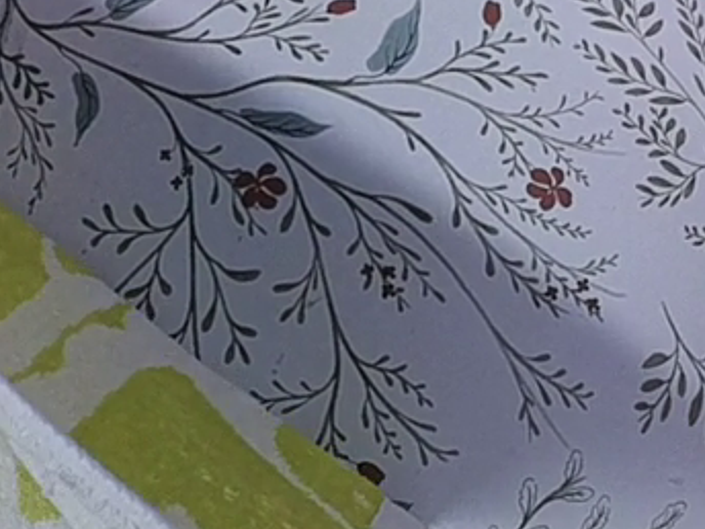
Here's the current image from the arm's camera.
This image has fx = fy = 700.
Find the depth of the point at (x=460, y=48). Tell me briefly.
The point at (x=460, y=48) has a depth from the camera of 221 mm.
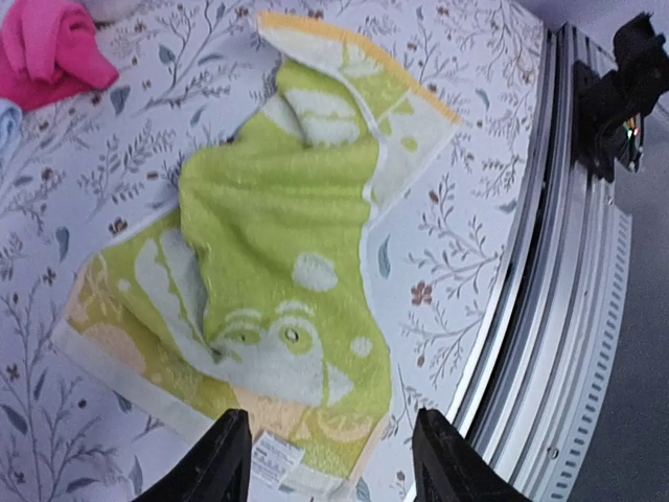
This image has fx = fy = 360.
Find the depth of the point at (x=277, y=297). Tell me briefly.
The point at (x=277, y=297) has a depth from the camera of 234 mm.
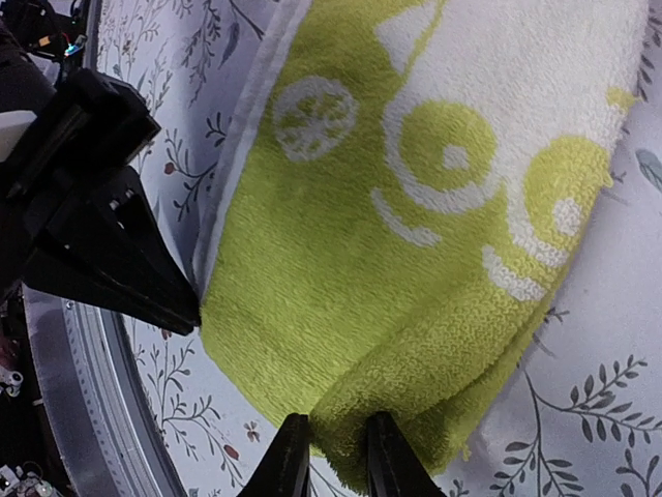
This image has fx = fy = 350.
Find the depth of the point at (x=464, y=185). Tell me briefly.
The point at (x=464, y=185) has a depth from the camera of 89 mm.
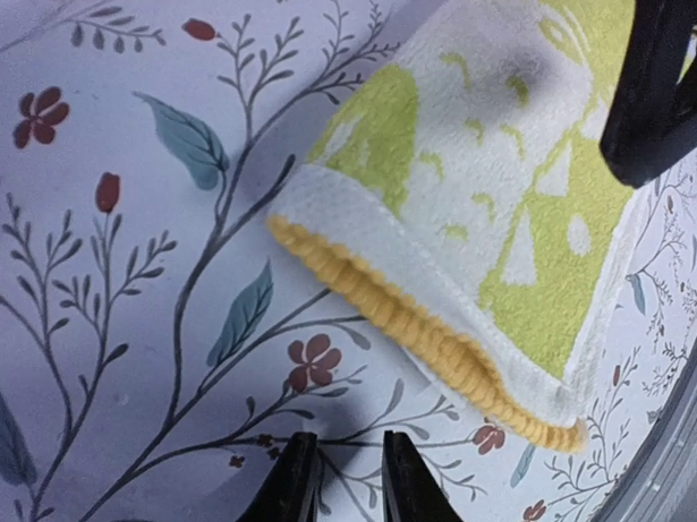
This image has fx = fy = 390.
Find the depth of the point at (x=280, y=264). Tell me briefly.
The point at (x=280, y=264) has a depth from the camera of 94 mm.
